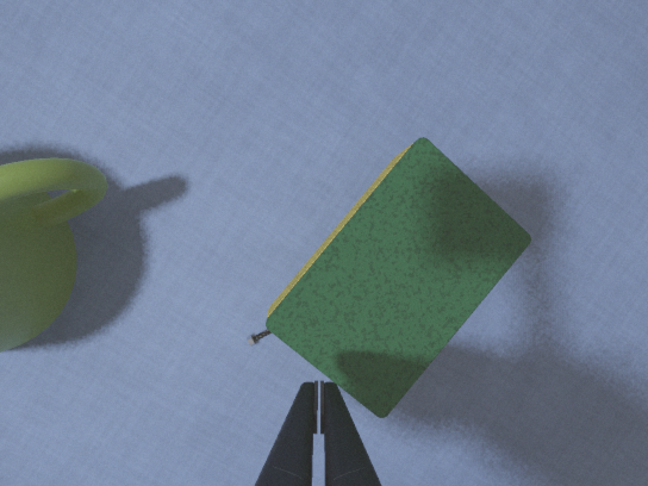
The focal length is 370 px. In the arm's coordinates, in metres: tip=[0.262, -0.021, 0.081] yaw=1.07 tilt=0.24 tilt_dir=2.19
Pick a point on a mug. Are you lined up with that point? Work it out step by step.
Mug: pixel (4, 250)
Going straight down, the gripper lands at: (311, 361)
Error right in the picture ≈ -0.109 m
Error up in the picture ≈ 0.044 m
Picture right, in the arm's axes = (cos(yaw), sin(yaw)) = (cos(1.07), sin(1.07)) = (0.480, 0.877)
Picture up, in the arm's axes = (-sin(yaw), cos(yaw)) = (-0.877, 0.480)
Move = error right * picture right + error up * picture up = -0.109 * (0.480, 0.877) + 0.044 * (-0.877, 0.480) = (-0.091, -0.074) m
Target = tip + move = (0.262, -0.021) + (-0.091, -0.074) = (0.171, -0.095) m
Length of the move = sqrt((-0.091)^2 + (-0.074)^2) = 0.117 m
Lined up (within 0.02 m)? 0.117 >= 0.02, so no
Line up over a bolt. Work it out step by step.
Bolt: pixel (257, 337)
Going straight down, the gripper lands at: (311, 361)
Error right in the picture ≈ -0.024 m
Error up in the picture ≈ 0.002 m
Picture right, in the arm's axes = (cos(yaw), sin(yaw)) = (cos(1.07), sin(1.07)) = (0.480, 0.877)
Picture up, in the arm's axes = (-sin(yaw), cos(yaw)) = (-0.877, 0.480)
Move = error right * picture right + error up * picture up = -0.024 * (0.480, 0.877) + 0.002 * (-0.877, 0.480) = (-0.013, -0.020) m
Target = tip + move = (0.262, -0.021) + (-0.013, -0.020) = (0.249, -0.041) m
Length of the move = sqrt((-0.013)^2 + (-0.020)^2) = 0.024 m
Lined up already (within 0.02 m)? 0.024 >= 0.02, so no
